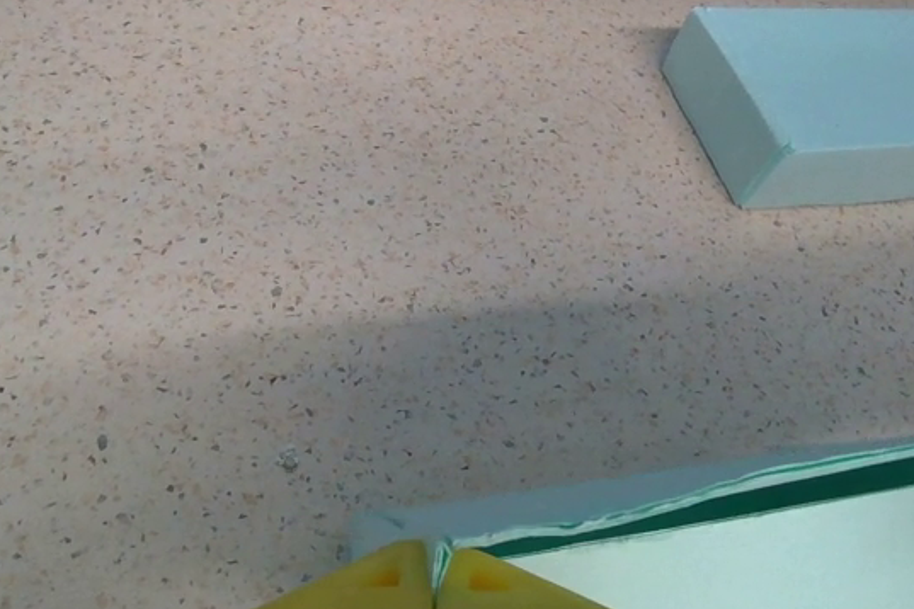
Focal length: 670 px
Operator: Would the gripper still be short of the light blue box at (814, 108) after advancing 45 cm in the direction it points?
Robot: Nope.
Operator: The light blue box — how much sideways and how much up or down to line up in cm?
Robot: right 18.1 and up 2.9
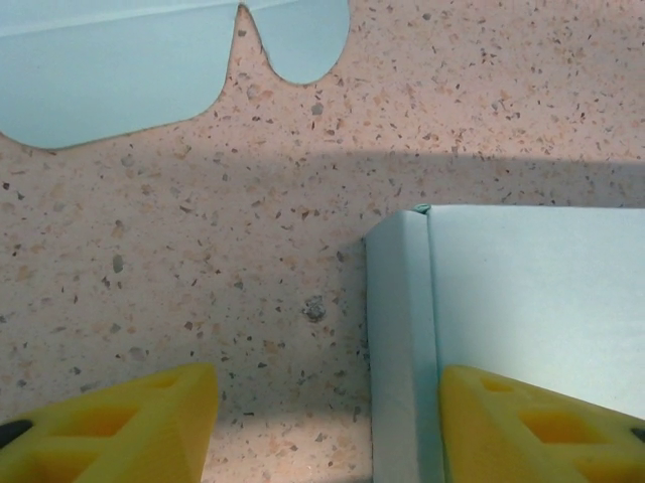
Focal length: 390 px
Operator: Would the gripper still be short of the teal cut-out sheet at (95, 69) after advancing 10 cm in the direction it points?
Robot: Nope.
Operator: The teal cut-out sheet — how much sideways and how much up or down to line up in cm?
Robot: left 7.8 and up 6.5
